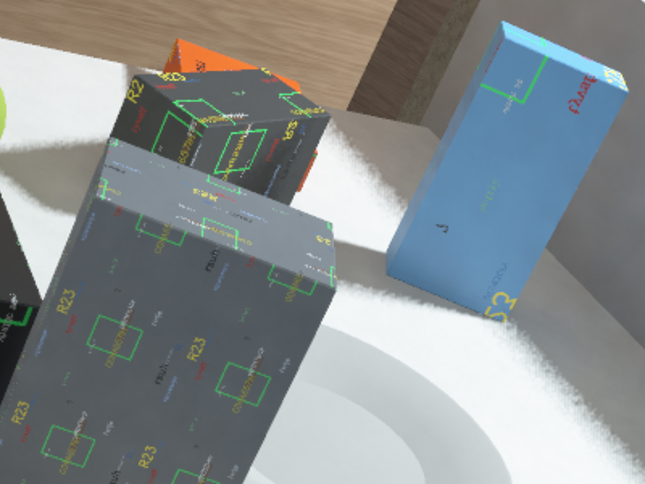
Tell me the distance from the viewpoint to the spot at pixel (194,23). In inches, please. Answer in a sentence. Answer: The distance from the camera to the spot at pixel (194,23) is 57.0 in.
Checking: how far is the spot at pixel (84,355) from my camera right now, in inches? Answer in a sentence. Answer: The distance from the camera to the spot at pixel (84,355) comes out to 26.5 in.
which one is more distant the spot at pixel (58,225) or the spot at pixel (123,294)
Answer in a sentence. Answer: Measured from the camera, the farther of the spot at pixel (58,225) and the spot at pixel (123,294) is the spot at pixel (58,225).
What's the depth of the spot at pixel (129,399) in this frame, in inches? Answer in a sentence. Answer: The depth of the spot at pixel (129,399) is 26.9 in.
Pick the nearer of the box at (152,370) and the spot at pixel (237,147). Answer in a sentence. Answer: In the comparison between the box at (152,370) and the spot at pixel (237,147), the closer to the camera is the box at (152,370).
